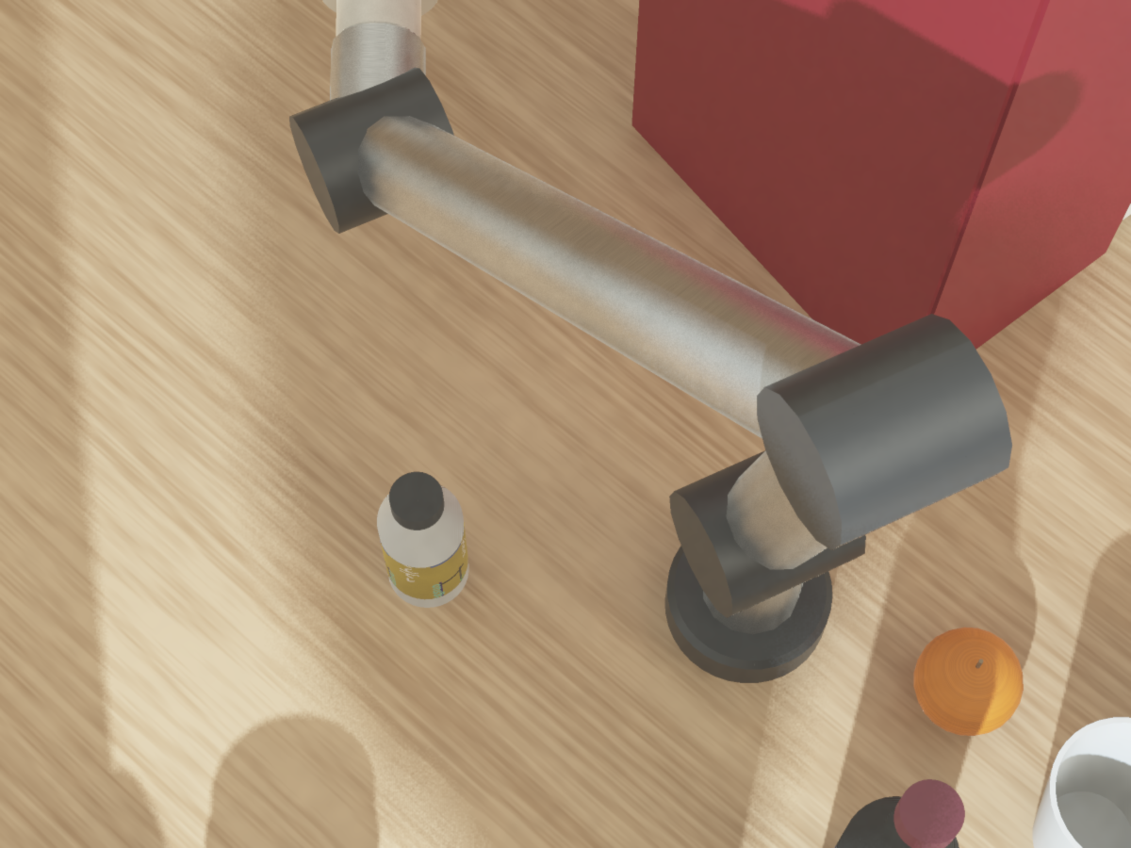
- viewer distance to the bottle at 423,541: 1120 mm.
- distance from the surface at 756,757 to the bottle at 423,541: 234 mm.
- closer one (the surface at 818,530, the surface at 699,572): The surface at 818,530.
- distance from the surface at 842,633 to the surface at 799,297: 223 mm.
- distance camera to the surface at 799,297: 1280 mm.
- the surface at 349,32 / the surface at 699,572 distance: 384 mm.
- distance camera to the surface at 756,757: 1166 mm.
